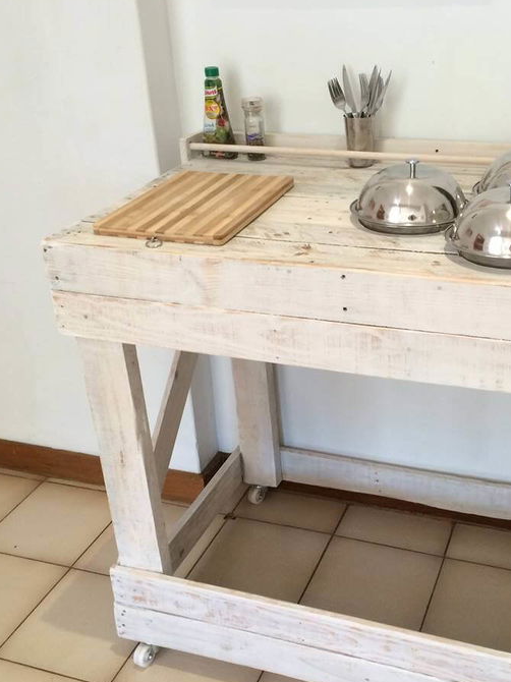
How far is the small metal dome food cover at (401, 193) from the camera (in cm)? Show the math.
Endpoints: (352, 202), (465, 202)
Physical size ~ 18.0 cm
Size in pixels = 465 - 352 = 113 px
Focal length ~ 870 px
Distance from the camera = focal length * physical size / size in pixels = 870 * 18.0 / 113 = 138.6 cm
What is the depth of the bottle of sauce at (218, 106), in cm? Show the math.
Endpoints: (206, 66), (221, 158)
Physical size ~ 19.3 cm
Size in pixels = sqrt((221 - 206)**2 + (158 - 66)**2) = 93 px
Distance from the camera = focal length * physical size / size in pixels = 870 * 19.3 / 93 = 180.5 cm
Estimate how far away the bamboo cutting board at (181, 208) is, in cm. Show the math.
Endpoints: (94, 231), (293, 181)
Physical size ~ 34.8 cm
Size in pixels = sqrt((293 - 94)**2 + (231 - 181)**2) = 205 px
Distance from the camera = focal length * physical size / size in pixels = 870 * 34.8 / 205 = 147.7 cm
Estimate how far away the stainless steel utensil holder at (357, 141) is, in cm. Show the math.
Endpoints: (357, 115), (362, 168)
Physical size ~ 10.5 cm
Size in pixels = sqrt((362 - 357)**2 + (168 - 115)**2) = 53 px
Distance from the camera = focal length * physical size / size in pixels = 870 * 10.5 / 53 = 172.4 cm
